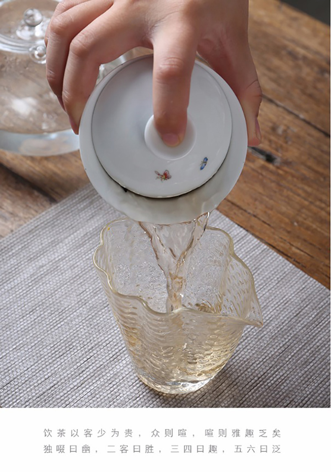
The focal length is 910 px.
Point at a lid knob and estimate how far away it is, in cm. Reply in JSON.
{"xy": [166, 149], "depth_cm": 44.6}
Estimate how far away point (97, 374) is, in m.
0.590
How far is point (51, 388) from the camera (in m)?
0.580
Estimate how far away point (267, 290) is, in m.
0.640
